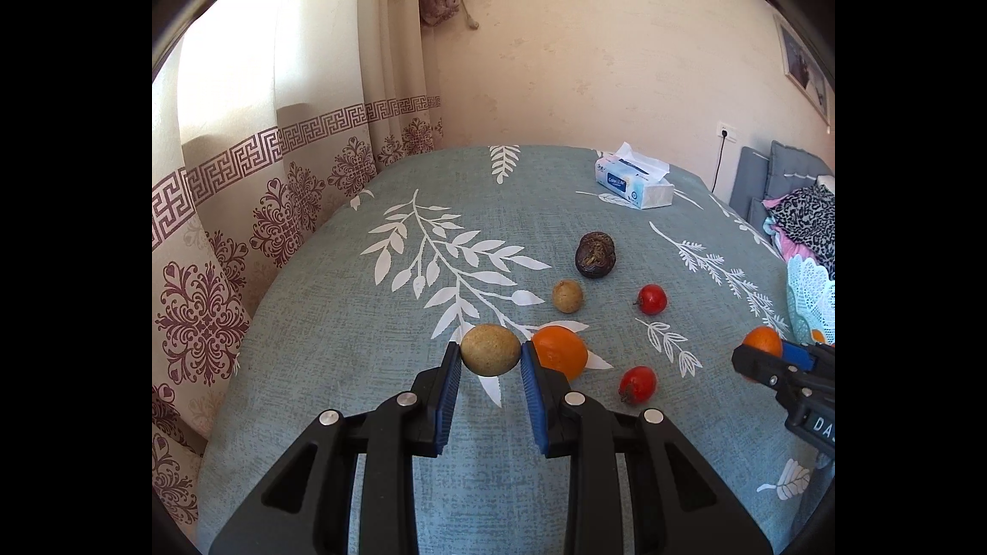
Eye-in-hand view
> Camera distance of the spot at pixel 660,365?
172 millimeters
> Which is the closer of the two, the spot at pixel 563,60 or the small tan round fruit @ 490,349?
the small tan round fruit @ 490,349
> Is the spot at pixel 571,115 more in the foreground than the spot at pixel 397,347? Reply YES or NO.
NO
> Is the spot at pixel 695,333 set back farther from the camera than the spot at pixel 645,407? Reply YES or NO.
YES
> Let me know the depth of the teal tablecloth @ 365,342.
195 millimeters
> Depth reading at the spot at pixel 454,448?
135 millimeters
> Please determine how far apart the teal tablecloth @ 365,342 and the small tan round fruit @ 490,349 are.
135 millimeters
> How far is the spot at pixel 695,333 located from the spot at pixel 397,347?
267 millimeters
